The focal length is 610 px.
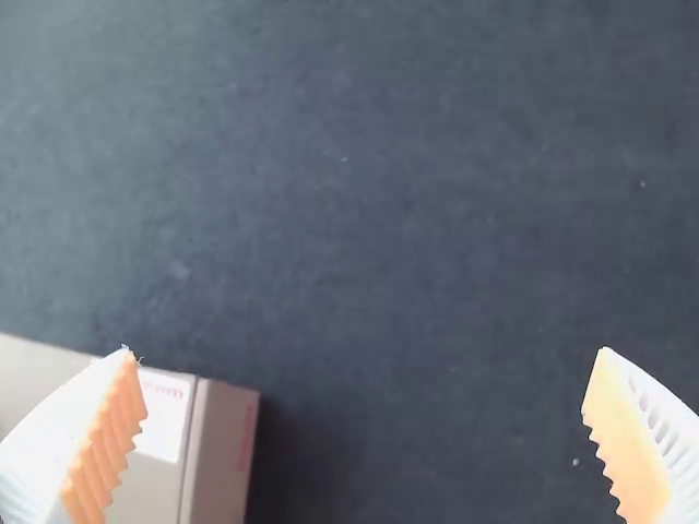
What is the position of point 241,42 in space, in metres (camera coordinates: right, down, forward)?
(-0.102, -0.205, 0.485)

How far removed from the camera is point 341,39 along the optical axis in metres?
0.465

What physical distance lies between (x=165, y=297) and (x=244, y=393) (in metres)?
0.113

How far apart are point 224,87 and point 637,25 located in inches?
14.23

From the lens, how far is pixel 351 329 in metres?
0.392

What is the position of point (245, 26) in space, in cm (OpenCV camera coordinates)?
(-10.1, -22.3, 49.0)

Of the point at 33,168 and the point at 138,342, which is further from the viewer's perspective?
the point at 33,168

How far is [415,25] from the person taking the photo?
457 millimetres

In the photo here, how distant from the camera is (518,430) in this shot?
353 mm

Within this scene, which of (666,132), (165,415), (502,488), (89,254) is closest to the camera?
(165,415)

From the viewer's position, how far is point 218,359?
0.402 meters

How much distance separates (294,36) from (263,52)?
30 millimetres

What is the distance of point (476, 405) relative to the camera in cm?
36.3

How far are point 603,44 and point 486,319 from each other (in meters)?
0.254

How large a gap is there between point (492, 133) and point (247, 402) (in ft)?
0.822

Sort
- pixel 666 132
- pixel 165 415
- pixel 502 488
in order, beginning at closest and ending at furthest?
pixel 165 415
pixel 502 488
pixel 666 132

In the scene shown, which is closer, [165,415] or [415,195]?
[165,415]

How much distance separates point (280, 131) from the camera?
44.7cm

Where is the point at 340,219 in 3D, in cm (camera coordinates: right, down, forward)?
(-1.2, -3.8, 41.6)

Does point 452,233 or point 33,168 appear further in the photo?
point 33,168

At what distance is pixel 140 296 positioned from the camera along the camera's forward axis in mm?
428

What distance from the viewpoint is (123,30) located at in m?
0.525

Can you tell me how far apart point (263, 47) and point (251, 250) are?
0.186 metres
